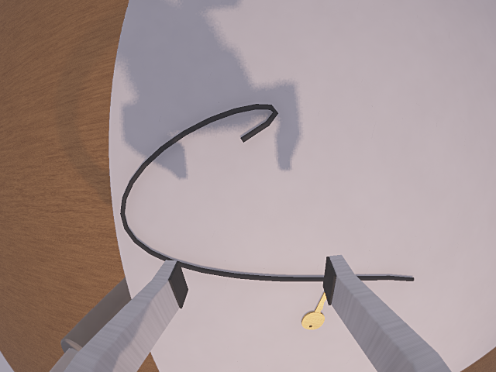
the key L/R of the gripper - Right
the spot at (291, 304) from fingertips, gripper axes - 3.6 cm right, 11.9 cm down, 7.8 cm forward
the key vertical offset from gripper line, gripper frame - 13.6 cm down
the spot at (188, 222) L/R of the gripper - Left
wrist frame vert delta from the gripper axis to the spot at (366, 5) - 22.8 cm up
the spot at (366, 5) L-R distance from jaws - 13.3 cm right
remaining fingertip advance to the key - 7.1 cm
